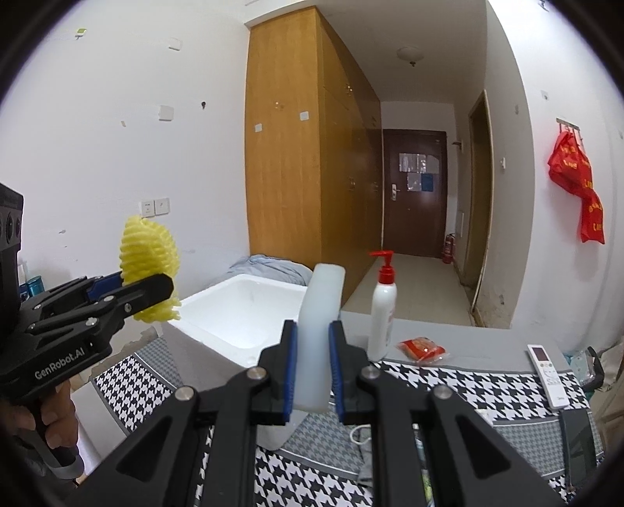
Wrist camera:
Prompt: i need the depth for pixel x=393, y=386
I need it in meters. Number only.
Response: 0.070

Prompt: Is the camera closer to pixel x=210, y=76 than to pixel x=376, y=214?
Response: yes

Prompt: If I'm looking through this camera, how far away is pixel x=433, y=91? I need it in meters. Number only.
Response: 2.382

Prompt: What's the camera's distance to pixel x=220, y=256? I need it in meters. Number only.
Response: 1.514

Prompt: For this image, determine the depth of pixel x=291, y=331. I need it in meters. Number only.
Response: 0.108

